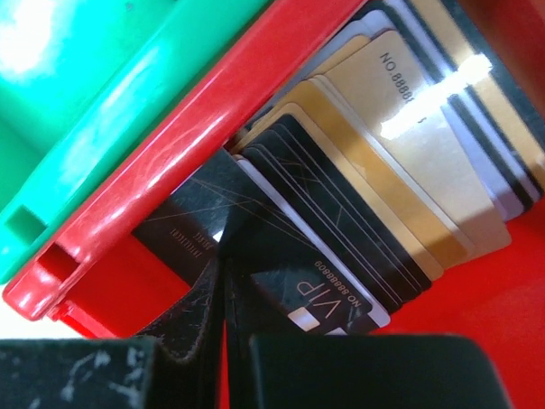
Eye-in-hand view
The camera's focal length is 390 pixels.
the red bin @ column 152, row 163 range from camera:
8 cm.
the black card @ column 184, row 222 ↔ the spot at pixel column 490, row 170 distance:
10 cm.
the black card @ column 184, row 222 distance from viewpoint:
13 cm.
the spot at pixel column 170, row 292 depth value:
13 cm.
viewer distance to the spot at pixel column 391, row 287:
14 cm.
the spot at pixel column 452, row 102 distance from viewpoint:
13 cm.
